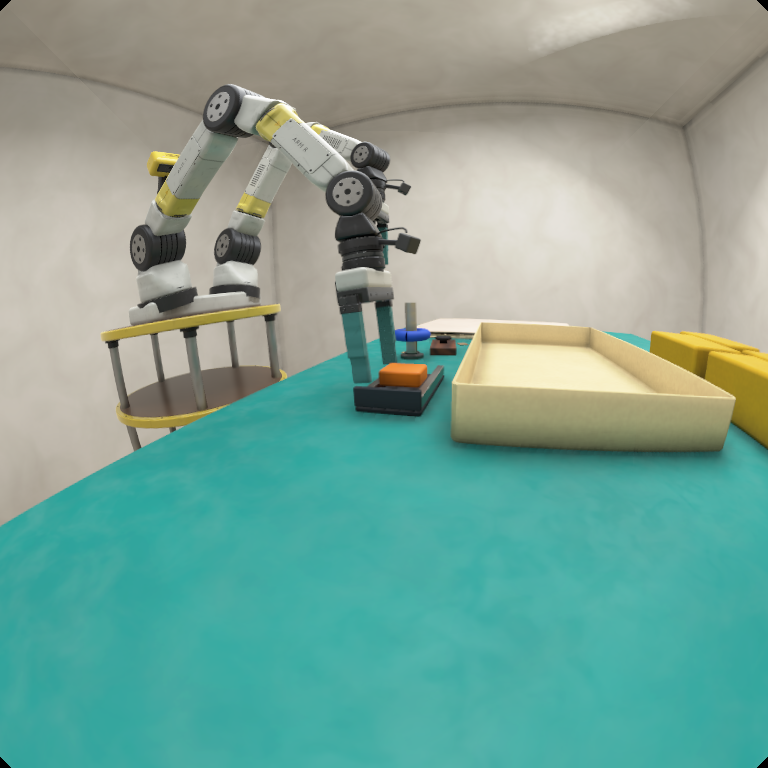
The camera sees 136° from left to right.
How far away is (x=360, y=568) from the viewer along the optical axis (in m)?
0.17

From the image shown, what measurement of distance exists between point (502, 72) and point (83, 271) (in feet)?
10.15

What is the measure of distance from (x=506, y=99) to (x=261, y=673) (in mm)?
3237

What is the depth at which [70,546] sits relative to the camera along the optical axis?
0.471ft

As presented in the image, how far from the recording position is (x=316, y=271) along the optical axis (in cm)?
287.2

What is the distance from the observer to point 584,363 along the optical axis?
62.6cm

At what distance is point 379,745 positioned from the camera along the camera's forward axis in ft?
0.22

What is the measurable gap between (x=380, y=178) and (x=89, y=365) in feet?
6.28

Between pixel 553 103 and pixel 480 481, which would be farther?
pixel 553 103

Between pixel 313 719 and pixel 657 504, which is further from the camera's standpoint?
pixel 657 504

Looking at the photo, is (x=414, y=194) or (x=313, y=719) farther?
(x=414, y=194)

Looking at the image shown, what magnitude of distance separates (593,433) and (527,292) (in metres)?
2.39

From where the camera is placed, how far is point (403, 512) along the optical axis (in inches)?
8.75

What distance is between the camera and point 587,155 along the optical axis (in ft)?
5.89

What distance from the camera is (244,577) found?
0.16 meters

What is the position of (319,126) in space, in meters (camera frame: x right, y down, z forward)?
(-0.176, -0.703, 0.672)

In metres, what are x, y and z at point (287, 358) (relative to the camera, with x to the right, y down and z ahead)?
(-1.003, -0.265, 3.246)

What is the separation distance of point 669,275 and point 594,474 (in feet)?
9.44

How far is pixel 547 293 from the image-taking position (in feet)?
7.46

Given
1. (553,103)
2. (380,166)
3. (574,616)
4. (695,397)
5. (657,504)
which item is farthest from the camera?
(553,103)

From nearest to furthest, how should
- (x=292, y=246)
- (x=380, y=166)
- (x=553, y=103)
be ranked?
(x=380, y=166) → (x=553, y=103) → (x=292, y=246)

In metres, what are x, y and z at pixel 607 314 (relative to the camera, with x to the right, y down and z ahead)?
(1.809, -0.562, 2.136)

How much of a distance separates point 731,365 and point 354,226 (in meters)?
0.59
